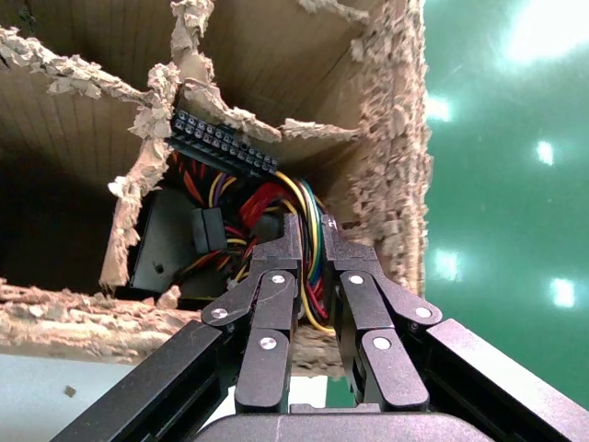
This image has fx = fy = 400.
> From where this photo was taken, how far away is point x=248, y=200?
roughly 197 mm
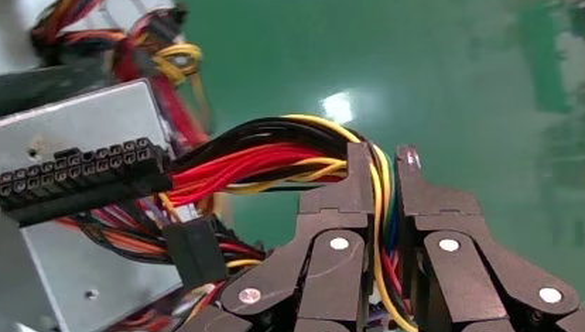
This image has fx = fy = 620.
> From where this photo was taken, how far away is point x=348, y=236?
roughly 119 mm
